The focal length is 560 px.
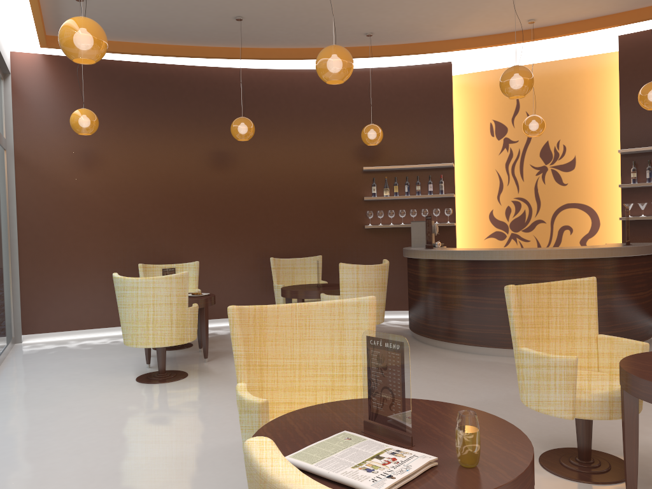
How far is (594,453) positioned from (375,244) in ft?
18.2

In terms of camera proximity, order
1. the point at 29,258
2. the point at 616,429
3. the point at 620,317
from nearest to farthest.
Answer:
the point at 616,429 < the point at 620,317 < the point at 29,258

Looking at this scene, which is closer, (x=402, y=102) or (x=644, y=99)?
(x=644, y=99)

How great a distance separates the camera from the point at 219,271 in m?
8.32

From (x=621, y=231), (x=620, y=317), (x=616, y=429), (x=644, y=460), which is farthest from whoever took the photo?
(x=621, y=231)

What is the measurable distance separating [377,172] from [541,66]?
2945 millimetres

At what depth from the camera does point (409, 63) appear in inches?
342

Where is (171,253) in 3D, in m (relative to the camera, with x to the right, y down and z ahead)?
(-2.22, 0.13, 8.11)

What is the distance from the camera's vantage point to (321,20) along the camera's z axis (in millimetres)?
7100

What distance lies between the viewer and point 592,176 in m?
8.29

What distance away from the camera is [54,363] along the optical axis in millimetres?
6097

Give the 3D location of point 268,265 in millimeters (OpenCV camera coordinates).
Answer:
(-867, 311, 8497)

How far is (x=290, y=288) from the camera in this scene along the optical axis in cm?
667

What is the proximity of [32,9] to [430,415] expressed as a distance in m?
6.32

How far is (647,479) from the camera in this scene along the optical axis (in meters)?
2.94

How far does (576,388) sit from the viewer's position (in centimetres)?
302

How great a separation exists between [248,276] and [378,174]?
8.18 ft

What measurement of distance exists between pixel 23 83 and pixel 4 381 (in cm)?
404

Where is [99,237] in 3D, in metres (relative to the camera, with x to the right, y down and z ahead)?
(-3.11, -0.10, 7.76)

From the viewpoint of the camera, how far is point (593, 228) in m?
8.31

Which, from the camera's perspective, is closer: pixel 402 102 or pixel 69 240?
pixel 69 240

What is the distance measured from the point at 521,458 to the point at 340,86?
7597 mm
